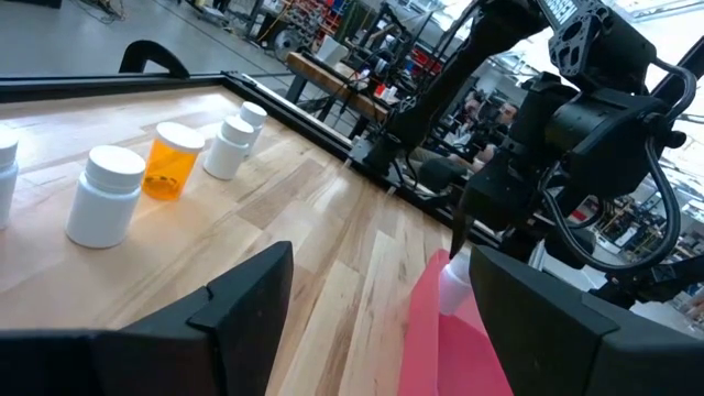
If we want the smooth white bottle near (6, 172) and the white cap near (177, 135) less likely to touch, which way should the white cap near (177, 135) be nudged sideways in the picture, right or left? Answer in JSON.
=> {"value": "right"}
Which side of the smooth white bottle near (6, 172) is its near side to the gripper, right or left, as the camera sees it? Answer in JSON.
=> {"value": "right"}
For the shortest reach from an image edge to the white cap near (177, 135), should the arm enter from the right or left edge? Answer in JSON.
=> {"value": "left"}
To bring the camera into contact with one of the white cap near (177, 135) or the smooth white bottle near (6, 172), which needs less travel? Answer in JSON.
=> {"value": "the smooth white bottle"}
